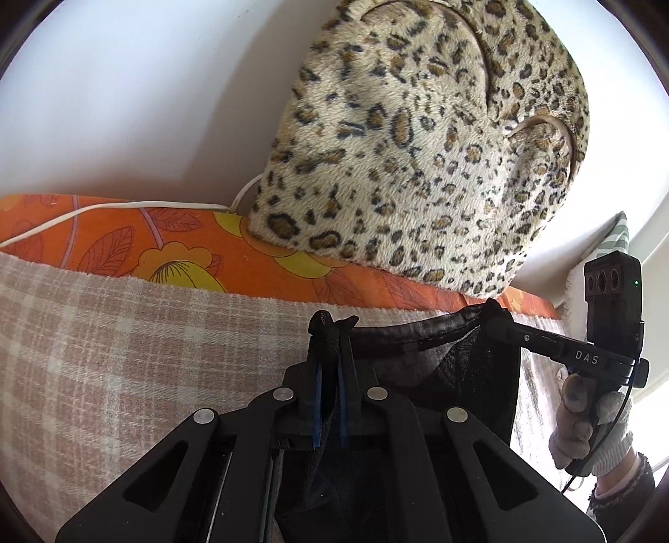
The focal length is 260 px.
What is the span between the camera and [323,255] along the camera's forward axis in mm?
228

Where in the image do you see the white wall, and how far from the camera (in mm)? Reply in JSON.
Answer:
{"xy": [146, 104], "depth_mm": 167}

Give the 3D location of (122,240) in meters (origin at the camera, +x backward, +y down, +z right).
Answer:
(-0.153, -0.028, -0.163)

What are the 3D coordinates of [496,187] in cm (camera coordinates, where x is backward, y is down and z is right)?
(-22.5, -9.7, 18.2)

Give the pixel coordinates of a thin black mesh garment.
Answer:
[455, 355]

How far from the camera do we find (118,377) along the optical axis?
103mm

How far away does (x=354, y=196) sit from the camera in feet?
0.66

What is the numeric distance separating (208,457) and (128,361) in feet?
0.34

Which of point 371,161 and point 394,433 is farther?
point 371,161

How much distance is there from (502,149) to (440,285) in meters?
0.17

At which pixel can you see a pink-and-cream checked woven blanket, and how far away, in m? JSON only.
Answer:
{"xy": [125, 346], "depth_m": 0.115}

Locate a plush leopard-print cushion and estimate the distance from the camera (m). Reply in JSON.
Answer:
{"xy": [418, 146], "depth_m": 0.183}

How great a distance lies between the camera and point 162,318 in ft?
0.45

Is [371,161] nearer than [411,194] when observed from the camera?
Yes

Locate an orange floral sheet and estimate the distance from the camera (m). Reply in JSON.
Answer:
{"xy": [175, 242], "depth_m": 0.176}

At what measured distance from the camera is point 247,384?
13.9 cm

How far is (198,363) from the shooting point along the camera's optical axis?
13.3 centimetres

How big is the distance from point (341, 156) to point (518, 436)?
35.1 cm

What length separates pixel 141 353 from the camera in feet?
0.39

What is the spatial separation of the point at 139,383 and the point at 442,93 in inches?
11.71

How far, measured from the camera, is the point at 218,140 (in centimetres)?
22.8
